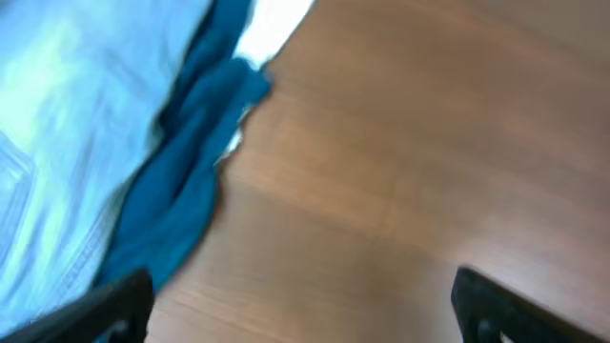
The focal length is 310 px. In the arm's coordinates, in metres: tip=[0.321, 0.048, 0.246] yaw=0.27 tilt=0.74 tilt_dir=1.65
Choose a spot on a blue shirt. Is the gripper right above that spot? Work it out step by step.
Blue shirt: at (181, 199)
Spot straight below the gripper: (263, 264)
Error right in the image ≈ -0.087 m
Error up in the image ≈ 0.063 m
Image right, in the arm's axes = (cos(yaw), sin(yaw)) = (cos(0.27), sin(0.27)) = (0.964, 0.267)
Image up, in the arm's axes = (-sin(yaw), cos(yaw)) = (-0.267, 0.964)
Move = error right · image right + error up · image up = -0.087 · (0.964, 0.267) + 0.063 · (-0.267, 0.964) = (-0.101, 0.038) m
Target = tip + move = (0.321, 0.048) + (-0.101, 0.038) = (0.220, 0.086) m
Distance to move = √((-0.101)² + 0.038²) = 0.108 m
Lined up (within 0.02 m)? 0.108 ≥ 0.02, so no
